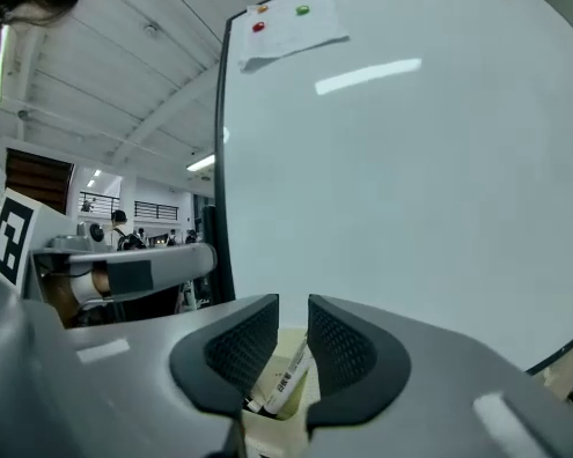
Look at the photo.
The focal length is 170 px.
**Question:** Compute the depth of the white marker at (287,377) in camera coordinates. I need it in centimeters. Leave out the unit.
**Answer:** 14.3

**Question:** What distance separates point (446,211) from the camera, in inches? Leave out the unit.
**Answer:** 5.5

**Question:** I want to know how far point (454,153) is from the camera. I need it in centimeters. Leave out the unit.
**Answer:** 13.2

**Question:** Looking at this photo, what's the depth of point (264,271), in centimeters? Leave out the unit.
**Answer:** 21.5

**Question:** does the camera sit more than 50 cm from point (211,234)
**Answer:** Nope.

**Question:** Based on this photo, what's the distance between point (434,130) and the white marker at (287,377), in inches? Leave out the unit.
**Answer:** 11.8

